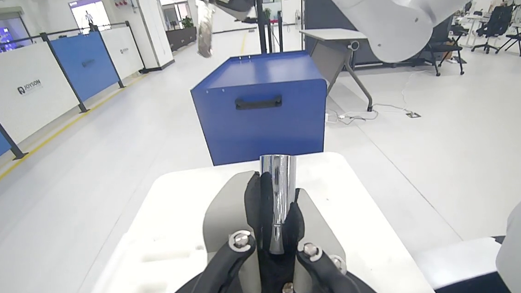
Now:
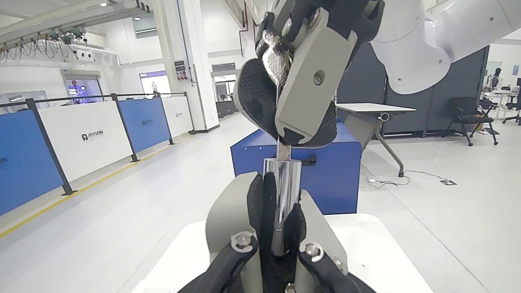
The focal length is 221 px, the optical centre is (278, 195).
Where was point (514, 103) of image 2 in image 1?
[485, 29]
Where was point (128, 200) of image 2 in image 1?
[87, 157]
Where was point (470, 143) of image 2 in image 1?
[438, 73]
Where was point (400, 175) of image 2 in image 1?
[369, 109]
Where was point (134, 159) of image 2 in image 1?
[83, 109]
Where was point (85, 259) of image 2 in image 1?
[58, 222]
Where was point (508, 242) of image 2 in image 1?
[461, 169]
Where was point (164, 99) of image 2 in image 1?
[104, 33]
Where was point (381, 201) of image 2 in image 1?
[350, 137]
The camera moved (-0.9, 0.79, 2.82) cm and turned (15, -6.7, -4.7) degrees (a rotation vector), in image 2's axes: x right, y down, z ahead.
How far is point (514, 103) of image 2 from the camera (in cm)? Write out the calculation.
Match in image 1: (485, 29)
Lens distortion: too large to triangulate
Depth by eye ~ 474.9 cm
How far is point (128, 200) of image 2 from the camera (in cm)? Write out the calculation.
Match in image 1: (87, 157)
Lens distortion: too large to triangulate
Depth by eye ~ 243.3 cm
